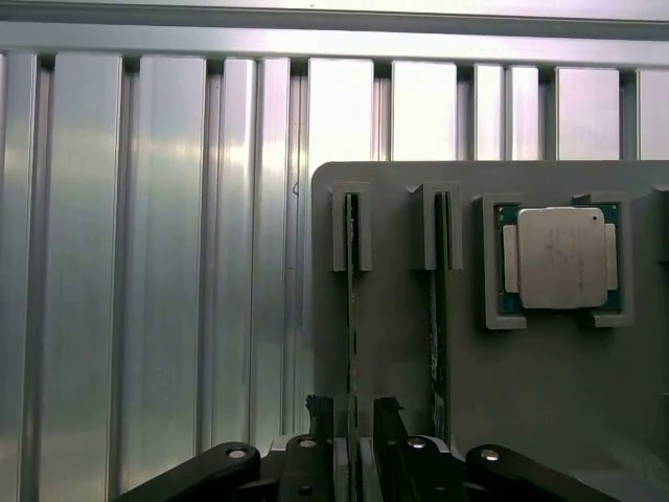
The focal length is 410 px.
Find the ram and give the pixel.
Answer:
[352, 282]

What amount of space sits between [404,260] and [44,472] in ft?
0.621

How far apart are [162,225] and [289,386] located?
95 mm

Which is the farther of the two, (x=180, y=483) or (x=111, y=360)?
(x=111, y=360)

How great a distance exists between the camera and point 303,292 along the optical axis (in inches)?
7.54

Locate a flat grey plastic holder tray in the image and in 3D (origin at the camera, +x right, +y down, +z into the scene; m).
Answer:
(392, 314), at (0.026, 0.026, 0.183)

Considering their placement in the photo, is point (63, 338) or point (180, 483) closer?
point (180, 483)

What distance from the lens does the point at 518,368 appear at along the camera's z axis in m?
0.184

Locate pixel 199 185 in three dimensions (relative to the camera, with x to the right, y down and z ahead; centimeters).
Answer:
(-6.3, -3.3, 19.2)

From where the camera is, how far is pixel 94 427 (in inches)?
7.33

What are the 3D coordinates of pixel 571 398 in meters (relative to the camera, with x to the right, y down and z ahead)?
(0.108, 0.065, 0.185)

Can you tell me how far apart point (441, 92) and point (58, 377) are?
8.77 inches

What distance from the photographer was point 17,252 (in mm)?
188

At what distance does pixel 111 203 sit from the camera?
0.190 meters

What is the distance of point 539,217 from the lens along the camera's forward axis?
0.569 feet

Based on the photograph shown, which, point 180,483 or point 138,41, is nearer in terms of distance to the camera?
point 180,483

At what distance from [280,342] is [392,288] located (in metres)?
0.057

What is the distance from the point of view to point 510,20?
199 mm

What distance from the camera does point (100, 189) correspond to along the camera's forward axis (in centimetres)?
19.0
